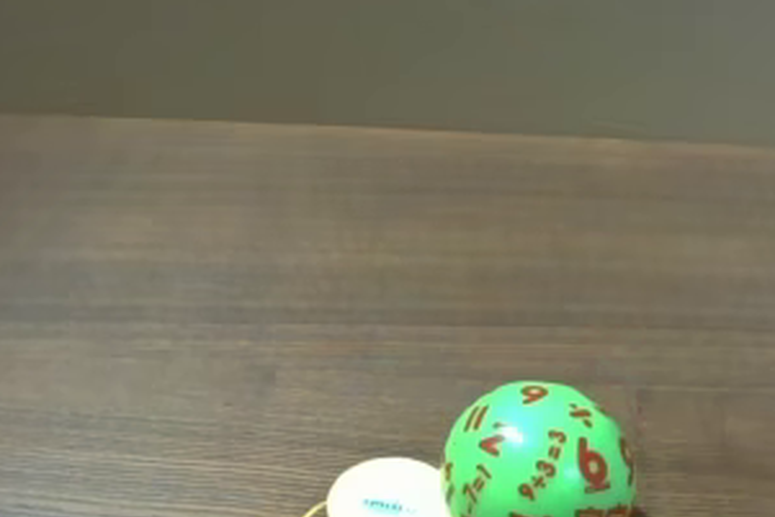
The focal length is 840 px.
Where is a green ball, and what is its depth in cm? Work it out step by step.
Location: (539, 459)
Edge pixels: (444, 478), (632, 478)
Apparent span = 632 − 444 = 188 px
Physical span ≈ 6.1 cm
Distance = focal length × physical span / apparent span = 840 × 6.1 / 188 = 27.3 cm
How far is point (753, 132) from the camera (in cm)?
60.7
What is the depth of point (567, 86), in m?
0.599
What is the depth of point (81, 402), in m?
0.373
